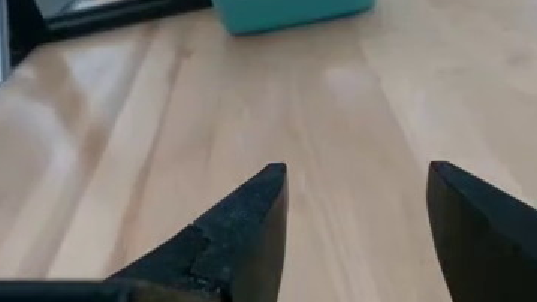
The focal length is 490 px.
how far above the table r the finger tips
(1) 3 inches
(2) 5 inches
2
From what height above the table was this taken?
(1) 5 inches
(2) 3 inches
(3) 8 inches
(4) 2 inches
3
